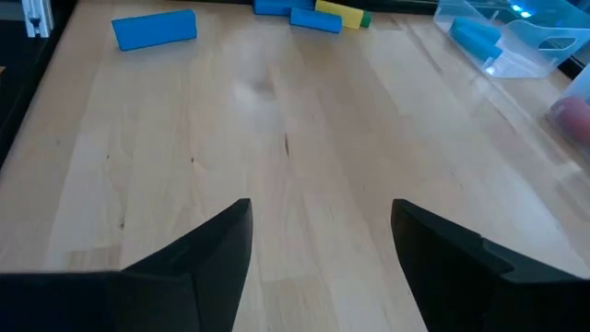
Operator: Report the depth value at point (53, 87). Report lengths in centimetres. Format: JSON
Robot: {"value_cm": 29}
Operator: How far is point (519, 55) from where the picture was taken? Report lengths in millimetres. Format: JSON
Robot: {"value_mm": 426}
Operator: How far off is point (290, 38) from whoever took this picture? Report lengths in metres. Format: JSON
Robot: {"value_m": 0.41}
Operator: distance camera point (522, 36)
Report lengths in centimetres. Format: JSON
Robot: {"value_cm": 42}
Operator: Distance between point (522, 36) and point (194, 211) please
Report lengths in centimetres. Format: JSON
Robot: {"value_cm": 49}
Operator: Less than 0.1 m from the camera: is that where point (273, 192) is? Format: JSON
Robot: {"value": false}
